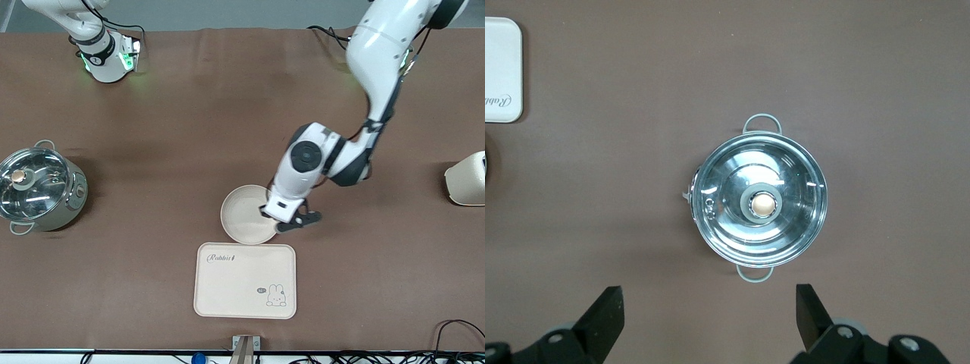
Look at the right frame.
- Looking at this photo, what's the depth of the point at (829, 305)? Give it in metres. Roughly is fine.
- Maybe 0.66 metres.
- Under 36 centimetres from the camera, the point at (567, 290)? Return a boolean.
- False
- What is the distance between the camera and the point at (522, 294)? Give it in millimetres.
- Close to 660 millimetres.
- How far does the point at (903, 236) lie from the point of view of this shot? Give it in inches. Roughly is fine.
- I'd say 26 inches.
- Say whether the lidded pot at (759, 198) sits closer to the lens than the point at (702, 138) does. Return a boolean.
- True
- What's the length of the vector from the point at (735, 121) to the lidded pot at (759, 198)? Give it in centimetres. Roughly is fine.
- Roughly 23 centimetres in a straight line.
